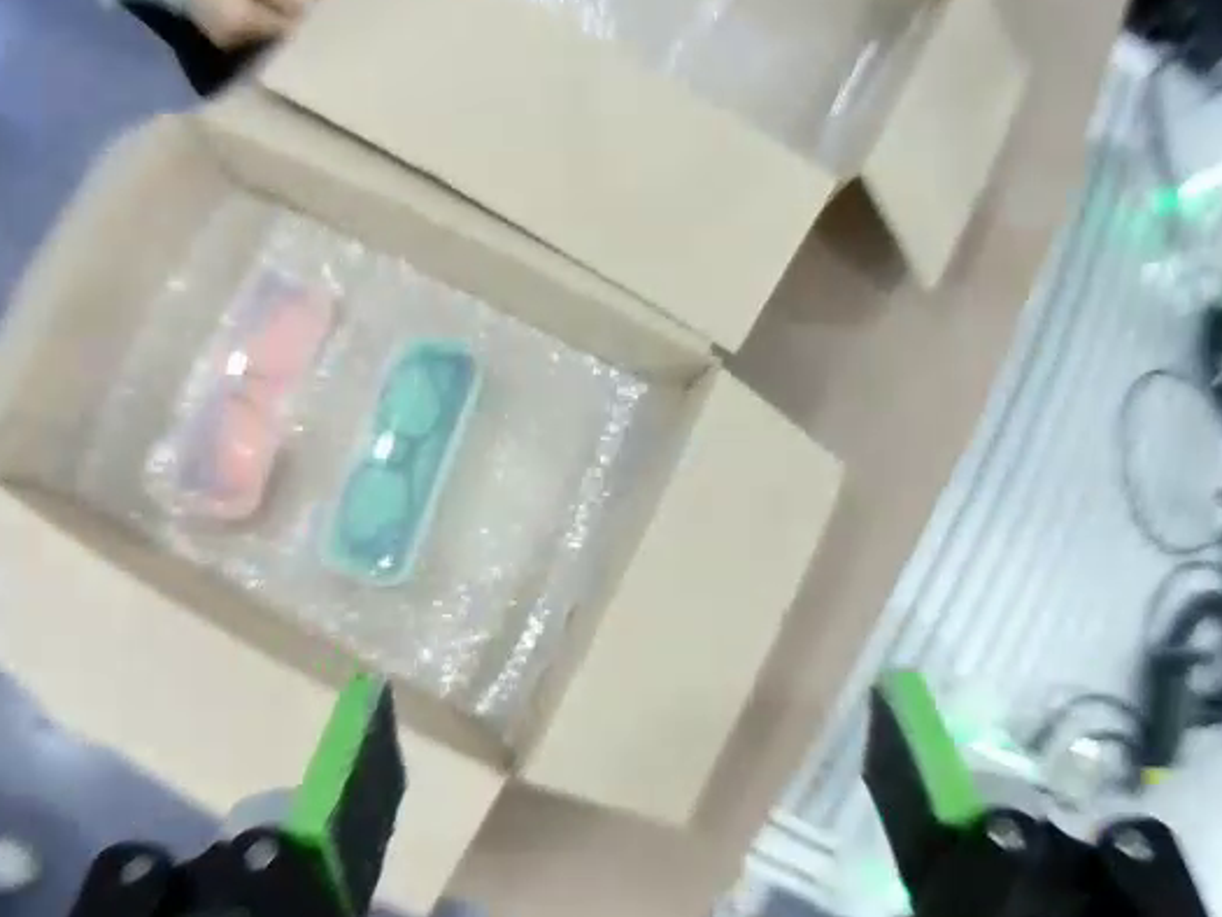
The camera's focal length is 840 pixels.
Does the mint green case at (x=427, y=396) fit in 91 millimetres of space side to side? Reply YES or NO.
YES
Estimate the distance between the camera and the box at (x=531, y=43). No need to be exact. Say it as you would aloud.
four hundred fifty-four millimetres
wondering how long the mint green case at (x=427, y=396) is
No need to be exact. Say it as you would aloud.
one hundred sixty millimetres
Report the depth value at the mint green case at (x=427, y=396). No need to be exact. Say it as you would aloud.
five hundred twenty-one millimetres
